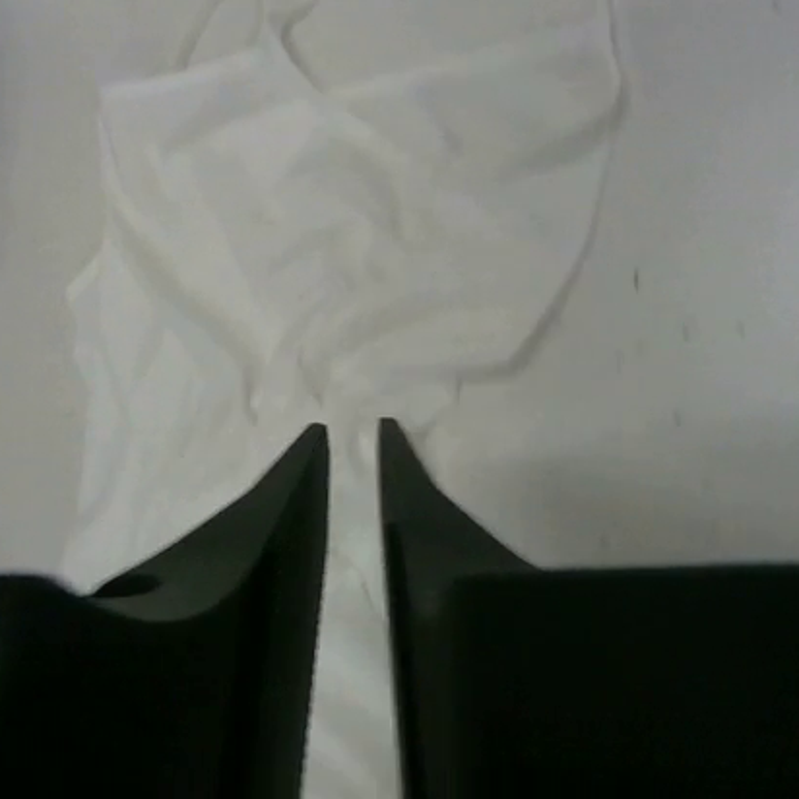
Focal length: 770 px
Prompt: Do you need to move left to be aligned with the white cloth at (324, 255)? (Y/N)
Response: Y

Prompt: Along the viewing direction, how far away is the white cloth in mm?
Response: 289

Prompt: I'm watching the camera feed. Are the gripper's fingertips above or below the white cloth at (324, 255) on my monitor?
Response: below

